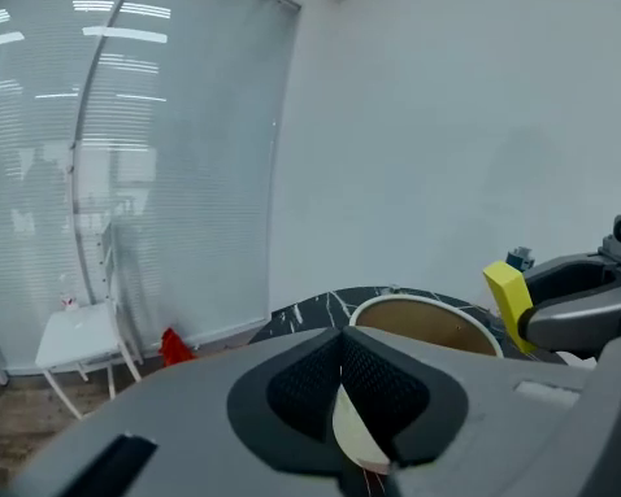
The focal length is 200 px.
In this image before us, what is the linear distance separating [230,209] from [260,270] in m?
0.466

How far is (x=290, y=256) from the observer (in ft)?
4.107

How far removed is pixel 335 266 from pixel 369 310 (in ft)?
2.525

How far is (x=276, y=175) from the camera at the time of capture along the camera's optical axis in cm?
120.2

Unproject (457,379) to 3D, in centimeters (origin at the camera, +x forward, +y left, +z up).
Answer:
(4.6, -4.4, -4.3)

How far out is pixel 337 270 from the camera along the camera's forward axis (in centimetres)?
102.6

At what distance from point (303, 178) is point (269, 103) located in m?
0.535

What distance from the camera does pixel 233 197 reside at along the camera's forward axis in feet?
3.651

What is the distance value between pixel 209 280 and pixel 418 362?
4.291ft

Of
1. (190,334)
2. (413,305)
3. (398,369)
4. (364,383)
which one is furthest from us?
(190,334)

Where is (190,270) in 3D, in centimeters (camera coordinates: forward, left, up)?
(109.2, 70.1, -13.7)

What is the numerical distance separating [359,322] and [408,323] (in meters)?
0.099

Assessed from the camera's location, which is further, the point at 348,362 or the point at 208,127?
the point at 208,127

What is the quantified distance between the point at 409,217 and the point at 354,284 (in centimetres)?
42.8

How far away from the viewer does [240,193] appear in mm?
1134

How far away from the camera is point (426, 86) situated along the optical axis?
582 millimetres

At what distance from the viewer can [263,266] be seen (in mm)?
1370

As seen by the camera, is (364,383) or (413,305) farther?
(413,305)

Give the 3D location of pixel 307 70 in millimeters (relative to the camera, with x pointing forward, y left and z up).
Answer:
(942, 61, 1095)

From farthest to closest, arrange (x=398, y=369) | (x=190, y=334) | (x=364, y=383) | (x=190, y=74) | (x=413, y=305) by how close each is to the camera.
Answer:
1. (x=190, y=334)
2. (x=190, y=74)
3. (x=413, y=305)
4. (x=364, y=383)
5. (x=398, y=369)

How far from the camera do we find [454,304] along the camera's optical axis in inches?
21.99

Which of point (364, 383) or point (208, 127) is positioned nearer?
point (364, 383)

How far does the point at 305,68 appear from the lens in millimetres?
944
